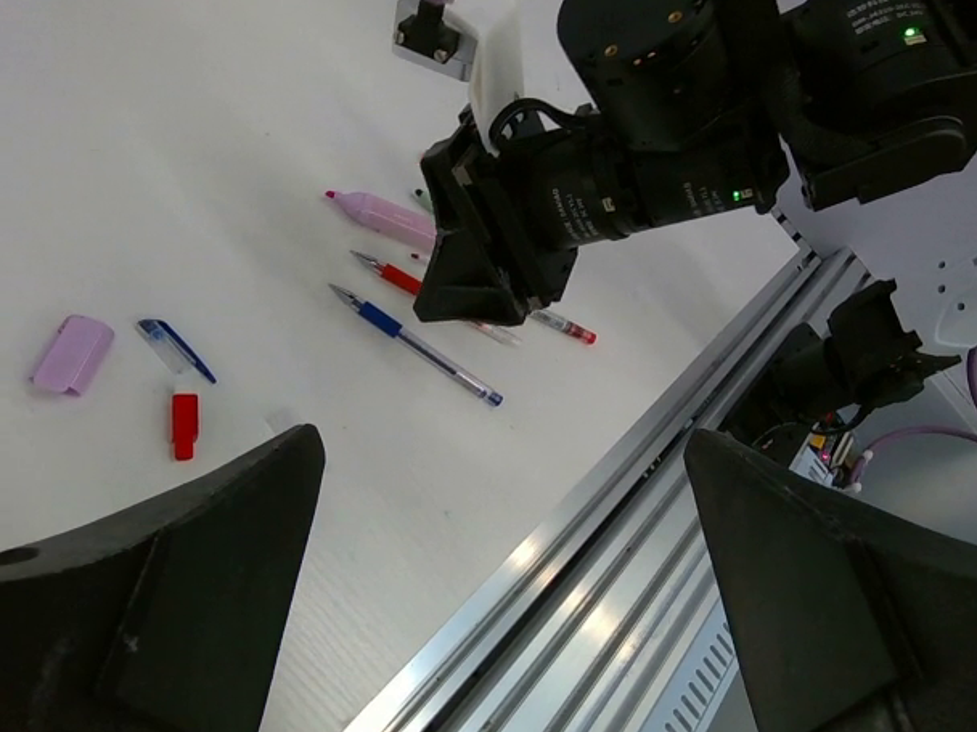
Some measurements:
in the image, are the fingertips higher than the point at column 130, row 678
Yes

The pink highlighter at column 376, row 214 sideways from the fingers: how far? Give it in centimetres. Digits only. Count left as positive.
9.8

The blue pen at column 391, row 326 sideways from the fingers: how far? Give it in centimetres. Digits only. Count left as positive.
8.2

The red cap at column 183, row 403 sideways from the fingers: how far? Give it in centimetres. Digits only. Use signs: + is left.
17.2

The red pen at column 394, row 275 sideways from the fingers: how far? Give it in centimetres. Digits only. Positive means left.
8.4

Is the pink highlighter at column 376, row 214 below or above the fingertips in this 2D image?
Above

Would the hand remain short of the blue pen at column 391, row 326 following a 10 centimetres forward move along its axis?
Yes

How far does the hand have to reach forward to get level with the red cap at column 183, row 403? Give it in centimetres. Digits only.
11.0

